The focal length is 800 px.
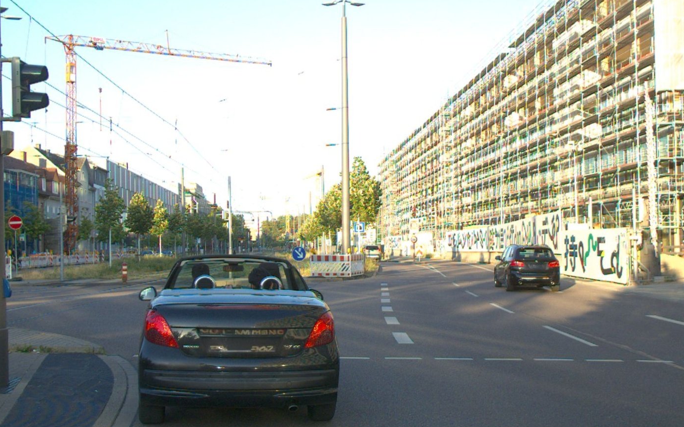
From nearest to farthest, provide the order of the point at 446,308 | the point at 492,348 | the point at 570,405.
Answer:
1. the point at 570,405
2. the point at 492,348
3. the point at 446,308

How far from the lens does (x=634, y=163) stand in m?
51.8

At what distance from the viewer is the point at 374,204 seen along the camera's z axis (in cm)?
4124

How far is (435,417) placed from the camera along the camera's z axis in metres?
7.14

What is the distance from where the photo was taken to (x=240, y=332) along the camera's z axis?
239 inches

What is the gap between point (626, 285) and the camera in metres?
30.4

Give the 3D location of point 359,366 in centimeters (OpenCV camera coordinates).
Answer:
(23, 186, 1014)

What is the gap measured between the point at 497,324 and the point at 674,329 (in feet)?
10.8

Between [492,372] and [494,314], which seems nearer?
[492,372]

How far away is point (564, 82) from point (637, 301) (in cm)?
4733

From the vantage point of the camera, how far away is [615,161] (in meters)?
57.2

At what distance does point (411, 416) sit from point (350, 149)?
30039 mm

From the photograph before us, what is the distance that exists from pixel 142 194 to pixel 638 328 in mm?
50395

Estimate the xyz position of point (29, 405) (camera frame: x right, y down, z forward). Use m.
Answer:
(-2.91, 1.70, 7.32)

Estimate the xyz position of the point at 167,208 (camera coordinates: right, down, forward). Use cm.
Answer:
(-1568, -39, 7129)

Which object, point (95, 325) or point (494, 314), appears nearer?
point (95, 325)

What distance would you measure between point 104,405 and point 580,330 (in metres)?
10.0

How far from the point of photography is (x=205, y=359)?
239 inches

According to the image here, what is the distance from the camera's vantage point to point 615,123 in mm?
58601

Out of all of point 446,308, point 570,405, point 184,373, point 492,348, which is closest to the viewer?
point 184,373

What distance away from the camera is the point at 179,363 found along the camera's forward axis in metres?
6.03

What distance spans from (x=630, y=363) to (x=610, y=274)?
2243 centimetres

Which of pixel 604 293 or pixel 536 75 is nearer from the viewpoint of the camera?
pixel 604 293
